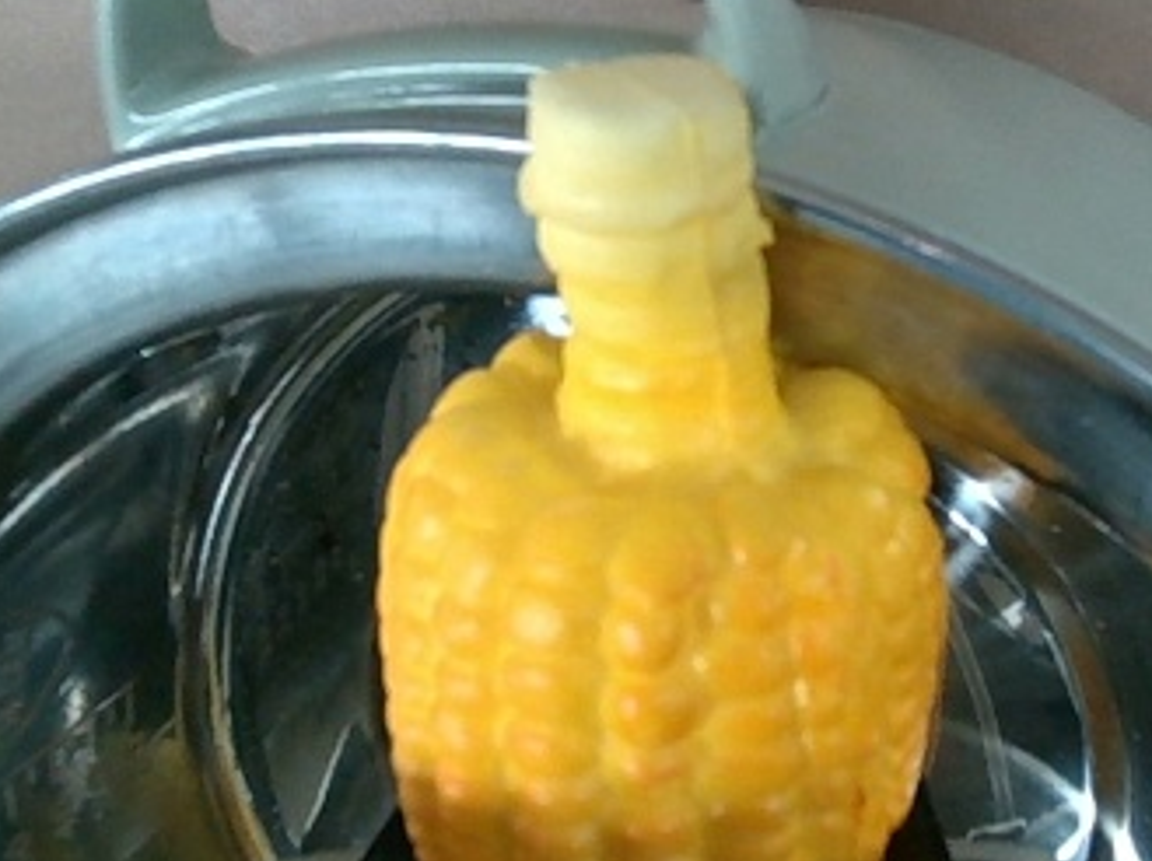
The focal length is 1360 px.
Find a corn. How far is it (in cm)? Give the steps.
Pixel: (663, 586)
Opposite edges: (383, 584), (943, 584)
Size in the image = 943 − 383 = 560 px
Actual size ≈ 4.9 cm
Distance = focal length × actual size / size in the image = 1360 × 4.9 / 560 = 11.9 cm
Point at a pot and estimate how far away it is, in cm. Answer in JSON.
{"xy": [8, 621], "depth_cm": 17.4}
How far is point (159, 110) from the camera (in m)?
0.156
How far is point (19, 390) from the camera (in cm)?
15.1
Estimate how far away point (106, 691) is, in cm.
18.4
